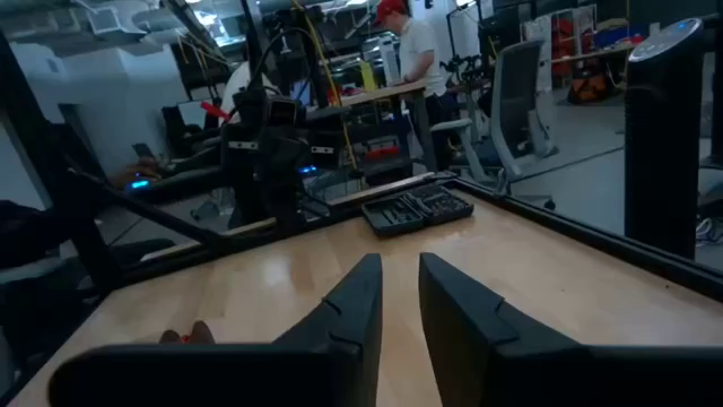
1. Compute the depth of the point at (465, 278) in camera coordinates.
8.5 centimeters.
2. I want to know how far the point at (438, 295) is from the camera.
8.2 centimeters.
3. Seen from the camera, which is farther off, the point at (572, 167) or the point at (693, 176)?
The point at (572, 167).
4. Depth of the point at (444, 32) from the viewer?
489.1 centimeters.
5. Note to self: check how much farther the point at (269, 268) is from the camera than the point at (688, 343).
32.4 centimeters.
